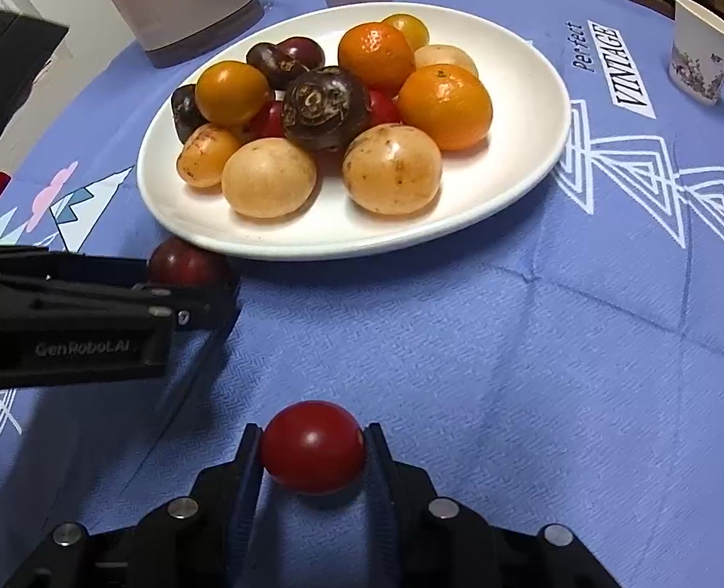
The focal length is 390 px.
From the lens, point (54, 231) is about 25.3 centimetres away.
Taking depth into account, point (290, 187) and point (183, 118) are 9.4 centimetres apart.
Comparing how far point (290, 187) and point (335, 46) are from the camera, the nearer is point (290, 187).
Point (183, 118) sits 19.4 centimetres from the camera.
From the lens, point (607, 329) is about 14.3 centimetres away.
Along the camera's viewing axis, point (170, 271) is 15.3 centimetres out.
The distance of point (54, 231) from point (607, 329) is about 39.1 centimetres.
